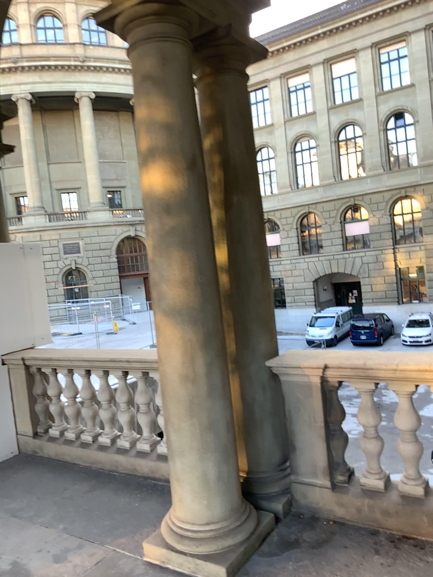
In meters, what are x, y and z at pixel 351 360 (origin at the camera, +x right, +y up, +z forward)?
(0.82, -0.47, 2.88)

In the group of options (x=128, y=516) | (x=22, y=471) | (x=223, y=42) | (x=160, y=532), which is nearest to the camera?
(x=160, y=532)

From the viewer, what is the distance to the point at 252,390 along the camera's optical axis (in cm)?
320

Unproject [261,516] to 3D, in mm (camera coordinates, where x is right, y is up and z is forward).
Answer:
(277, -1408, 2875)

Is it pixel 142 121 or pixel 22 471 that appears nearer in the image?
pixel 142 121

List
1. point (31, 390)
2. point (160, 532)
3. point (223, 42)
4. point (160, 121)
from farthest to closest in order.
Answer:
point (31, 390) → point (223, 42) → point (160, 532) → point (160, 121)

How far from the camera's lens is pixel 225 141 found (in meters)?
3.19

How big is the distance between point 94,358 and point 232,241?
176 cm

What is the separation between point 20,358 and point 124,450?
4.65 ft

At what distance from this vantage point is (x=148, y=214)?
268cm

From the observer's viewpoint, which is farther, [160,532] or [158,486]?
[158,486]

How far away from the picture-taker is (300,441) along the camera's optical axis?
10.1ft

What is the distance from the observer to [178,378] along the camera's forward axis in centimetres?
266

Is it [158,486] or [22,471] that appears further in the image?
[22,471]

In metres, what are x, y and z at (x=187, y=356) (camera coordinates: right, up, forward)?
(-0.16, -0.41, 2.64)

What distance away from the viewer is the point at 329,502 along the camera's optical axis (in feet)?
9.77

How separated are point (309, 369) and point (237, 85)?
1920 mm

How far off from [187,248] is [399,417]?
1.56m

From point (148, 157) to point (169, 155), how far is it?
4.6 inches

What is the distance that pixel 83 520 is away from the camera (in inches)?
128

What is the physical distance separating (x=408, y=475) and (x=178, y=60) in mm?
2715

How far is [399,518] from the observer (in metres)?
2.75

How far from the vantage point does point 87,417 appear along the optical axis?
14.2 feet
